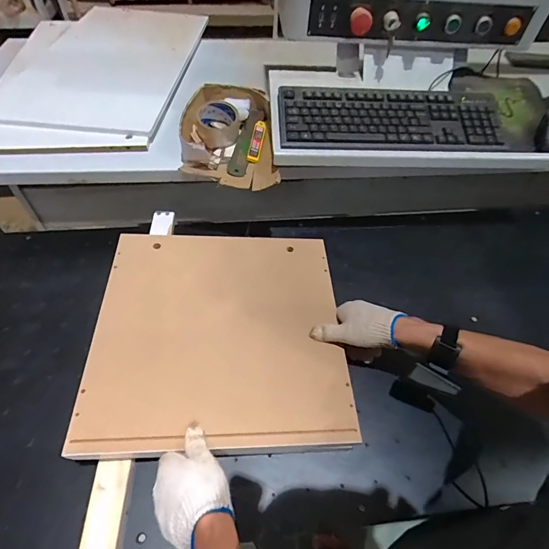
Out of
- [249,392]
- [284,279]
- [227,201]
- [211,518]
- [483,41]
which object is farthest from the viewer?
[227,201]

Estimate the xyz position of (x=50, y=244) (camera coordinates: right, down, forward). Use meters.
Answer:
(-0.474, -0.062, 0.759)

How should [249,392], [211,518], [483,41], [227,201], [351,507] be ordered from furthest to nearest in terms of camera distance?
[227,201]
[483,41]
[249,392]
[351,507]
[211,518]

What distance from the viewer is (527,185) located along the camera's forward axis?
1.164 metres

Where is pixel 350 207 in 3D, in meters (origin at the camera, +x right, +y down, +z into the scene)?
(0.265, -0.234, 1.254)

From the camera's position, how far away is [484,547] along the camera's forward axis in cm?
38.8

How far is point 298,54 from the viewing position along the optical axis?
3.165ft

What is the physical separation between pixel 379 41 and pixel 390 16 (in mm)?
47

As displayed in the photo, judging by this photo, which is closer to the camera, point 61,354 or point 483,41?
point 61,354

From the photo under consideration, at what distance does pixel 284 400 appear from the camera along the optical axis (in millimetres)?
601

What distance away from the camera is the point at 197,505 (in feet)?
1.248

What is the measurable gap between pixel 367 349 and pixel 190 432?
29.6cm

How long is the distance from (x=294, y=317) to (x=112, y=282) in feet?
1.050

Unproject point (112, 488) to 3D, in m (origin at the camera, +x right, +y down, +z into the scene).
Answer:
(-0.218, 0.289, 0.484)

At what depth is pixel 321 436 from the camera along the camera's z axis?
50.5cm

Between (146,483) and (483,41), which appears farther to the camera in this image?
(483,41)

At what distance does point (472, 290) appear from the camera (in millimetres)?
757

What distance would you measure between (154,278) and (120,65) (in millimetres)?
616

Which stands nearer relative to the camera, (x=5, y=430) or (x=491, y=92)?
(x=5, y=430)

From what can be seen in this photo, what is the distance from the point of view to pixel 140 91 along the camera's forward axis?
0.809 meters

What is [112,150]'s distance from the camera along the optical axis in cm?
71.7

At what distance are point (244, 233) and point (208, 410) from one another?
39.8cm

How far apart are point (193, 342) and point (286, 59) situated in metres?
0.853
